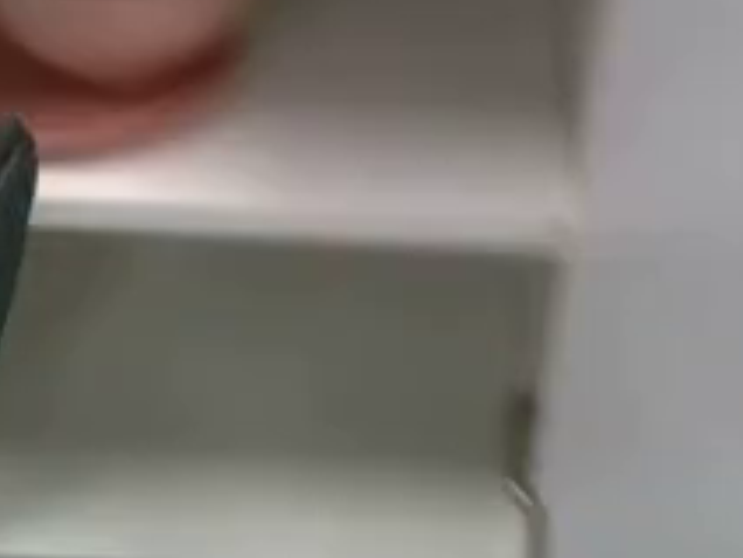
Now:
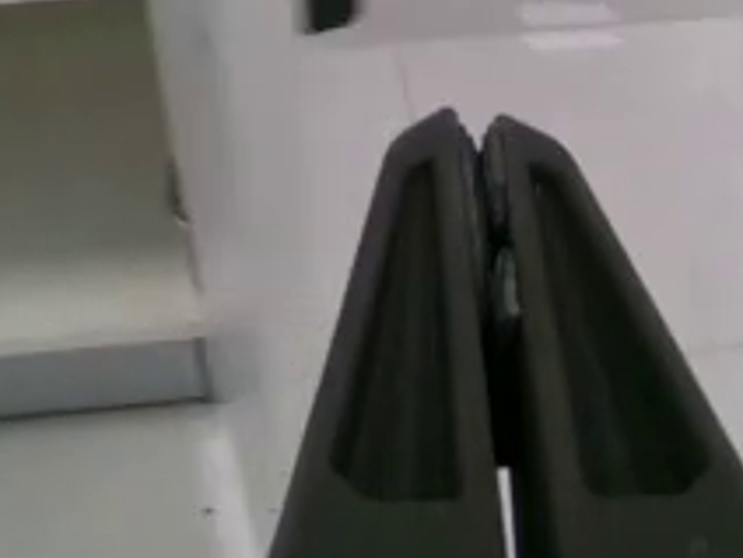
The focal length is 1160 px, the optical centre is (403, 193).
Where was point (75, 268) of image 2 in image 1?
[359, 488]
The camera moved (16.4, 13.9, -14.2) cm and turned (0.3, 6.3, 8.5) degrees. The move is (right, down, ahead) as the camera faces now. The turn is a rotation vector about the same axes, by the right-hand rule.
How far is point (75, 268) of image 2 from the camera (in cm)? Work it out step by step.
Match in image 1: (359, 488)
Lens distortion: small
Corrected for the turn = (359, 488) rotated by (-0.3, -6.3, -8.5) degrees = (276, 510)
Disparity in y = 510 - 268 = 242 px
Pixels from centre = 510 - 193 = 317 px
Depth = (focal length * move down - pixels from centre * move ahead) / disparity = (1160 * 13.9 - 317 * (-14.2)) / 242 = (16124 - (-4501.4)) / 242 = 20625.4 / 242 = 85.2 cm
